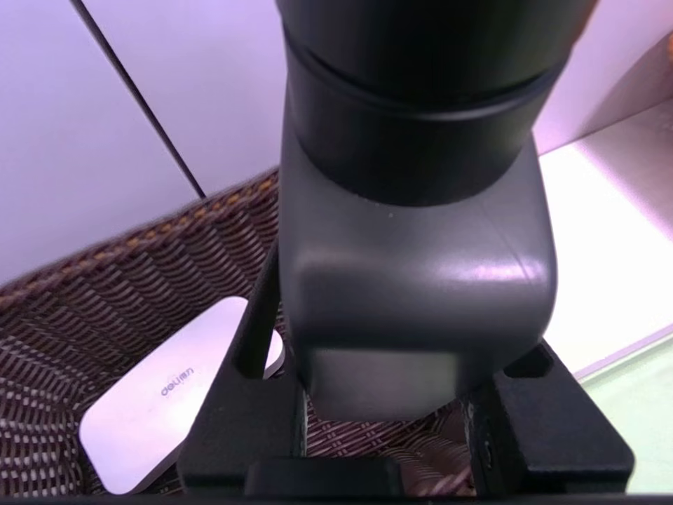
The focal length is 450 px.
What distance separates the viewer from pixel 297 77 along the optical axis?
0.05 metres

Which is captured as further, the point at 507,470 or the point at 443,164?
the point at 507,470

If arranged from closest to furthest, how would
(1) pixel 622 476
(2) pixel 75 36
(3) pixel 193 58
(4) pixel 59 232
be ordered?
(1) pixel 622 476 < (2) pixel 75 36 < (3) pixel 193 58 < (4) pixel 59 232

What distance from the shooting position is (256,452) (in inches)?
2.67

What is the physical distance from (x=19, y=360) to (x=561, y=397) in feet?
1.02

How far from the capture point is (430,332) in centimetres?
5.6

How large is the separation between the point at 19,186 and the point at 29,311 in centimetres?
8.1

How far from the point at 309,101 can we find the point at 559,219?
1.129ft

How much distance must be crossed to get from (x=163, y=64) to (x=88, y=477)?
0.26m

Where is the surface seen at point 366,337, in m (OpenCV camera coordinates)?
(0.004, 0.011, 0.057)

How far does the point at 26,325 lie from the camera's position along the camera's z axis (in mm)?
265

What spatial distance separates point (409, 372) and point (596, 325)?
0.29 m

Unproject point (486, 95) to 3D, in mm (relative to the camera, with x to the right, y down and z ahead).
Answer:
(14, -15, 43)

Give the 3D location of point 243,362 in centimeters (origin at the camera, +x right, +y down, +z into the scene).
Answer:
(-1.7, 2.1, 8.5)

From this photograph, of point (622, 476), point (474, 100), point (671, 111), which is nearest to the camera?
point (474, 100)

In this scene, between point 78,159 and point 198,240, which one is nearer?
point 78,159

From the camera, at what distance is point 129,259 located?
0.862 ft

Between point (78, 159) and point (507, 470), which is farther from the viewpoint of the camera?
point (78, 159)

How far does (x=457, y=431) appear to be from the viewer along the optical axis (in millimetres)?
244

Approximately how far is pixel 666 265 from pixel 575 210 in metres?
0.07

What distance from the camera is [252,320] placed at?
94mm

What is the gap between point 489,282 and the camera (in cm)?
5.4

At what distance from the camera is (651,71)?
0.35 metres
